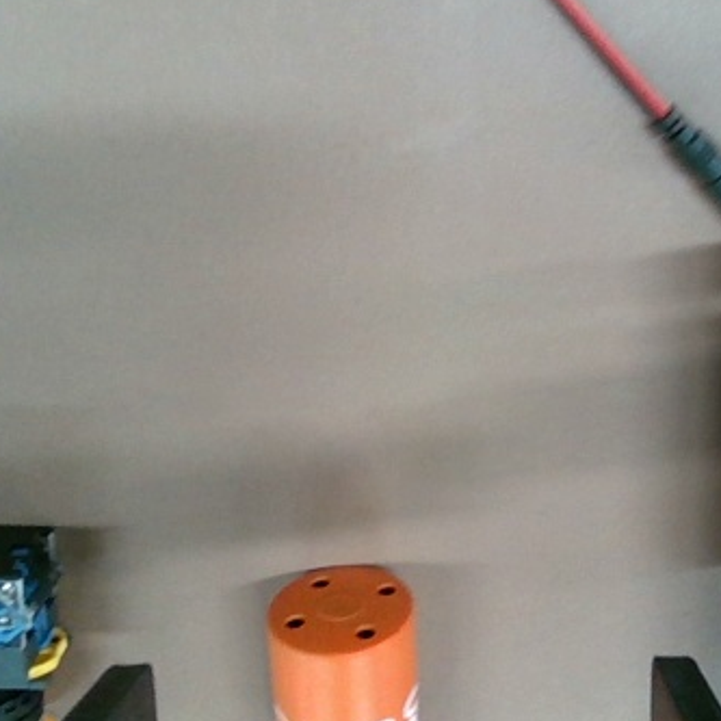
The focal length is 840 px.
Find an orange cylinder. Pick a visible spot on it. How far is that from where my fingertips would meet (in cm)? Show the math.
Where the fingertips would meet: at (408, 679), depth ≈ 16.4 cm
Orange cylinder: at (341, 624), depth ≈ 25.1 cm
Forward = object depth − fingertip depth = 25.1 − 16.4 = 8.7 cm
Right of the fingertips ≈ -2.6 cm
Down from the fingertips ≈ 1.6 cm
Distance = √(forward² + right² + down²) = √(8.7² + (-2.6)² + 1.6²) = 9.2 cm
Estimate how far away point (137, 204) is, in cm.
22.7
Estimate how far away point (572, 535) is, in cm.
28.4
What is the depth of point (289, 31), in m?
0.216
